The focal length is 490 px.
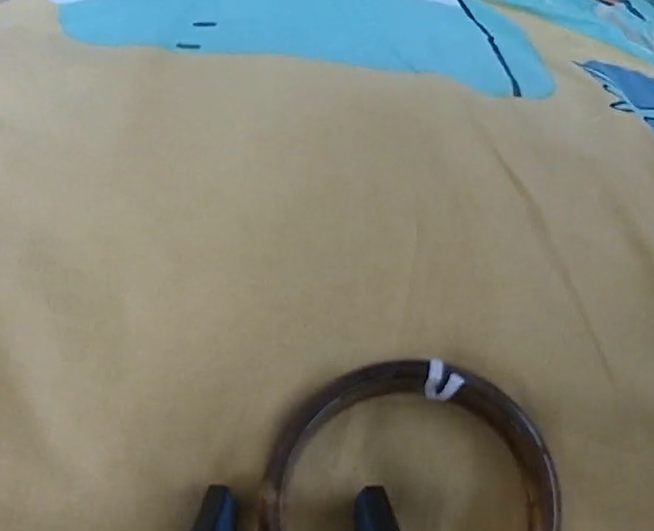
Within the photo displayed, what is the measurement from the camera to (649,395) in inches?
5.10

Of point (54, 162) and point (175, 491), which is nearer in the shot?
point (175, 491)

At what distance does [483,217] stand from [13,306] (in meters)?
0.150

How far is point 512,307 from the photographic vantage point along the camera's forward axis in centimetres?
14.0

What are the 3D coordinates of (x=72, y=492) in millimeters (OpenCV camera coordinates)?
(-57, 48, 89)

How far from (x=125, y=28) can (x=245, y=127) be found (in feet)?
0.438

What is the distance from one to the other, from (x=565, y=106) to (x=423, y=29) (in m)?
0.098

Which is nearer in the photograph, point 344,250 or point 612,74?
point 344,250

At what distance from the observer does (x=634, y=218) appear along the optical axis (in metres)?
0.187

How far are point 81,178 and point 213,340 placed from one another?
0.268ft

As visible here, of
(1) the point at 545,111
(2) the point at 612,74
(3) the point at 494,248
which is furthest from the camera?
(2) the point at 612,74

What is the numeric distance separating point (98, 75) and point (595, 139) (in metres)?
0.245

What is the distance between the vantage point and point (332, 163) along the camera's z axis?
168mm

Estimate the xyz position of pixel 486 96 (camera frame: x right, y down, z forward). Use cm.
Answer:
(7.9, -8.8, 22.8)

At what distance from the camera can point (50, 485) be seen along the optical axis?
8.9 centimetres

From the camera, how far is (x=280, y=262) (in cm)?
13.7

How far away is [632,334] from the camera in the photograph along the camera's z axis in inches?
5.65

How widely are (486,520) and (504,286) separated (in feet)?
0.233

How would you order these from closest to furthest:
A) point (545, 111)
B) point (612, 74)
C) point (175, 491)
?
1. point (175, 491)
2. point (545, 111)
3. point (612, 74)

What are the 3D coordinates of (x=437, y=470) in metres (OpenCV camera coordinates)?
(0.027, 0.047, 0.106)

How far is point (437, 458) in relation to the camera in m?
0.109

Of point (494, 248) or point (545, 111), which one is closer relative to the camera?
point (494, 248)

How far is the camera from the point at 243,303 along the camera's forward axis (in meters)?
0.127
